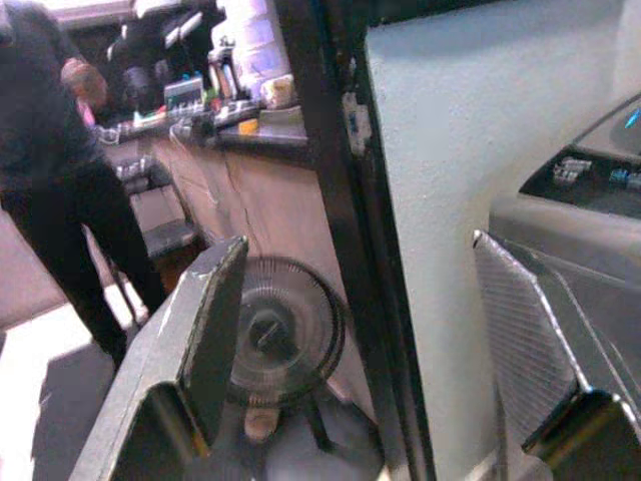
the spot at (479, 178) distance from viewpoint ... 23.5 in.
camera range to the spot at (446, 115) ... 20.7 in.
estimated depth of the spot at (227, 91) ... 68.3 in.
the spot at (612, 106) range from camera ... 20.3 in.
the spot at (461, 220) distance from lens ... 23.6 in.
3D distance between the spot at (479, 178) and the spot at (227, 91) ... 55.5 in.
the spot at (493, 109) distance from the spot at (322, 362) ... 23.0 in.
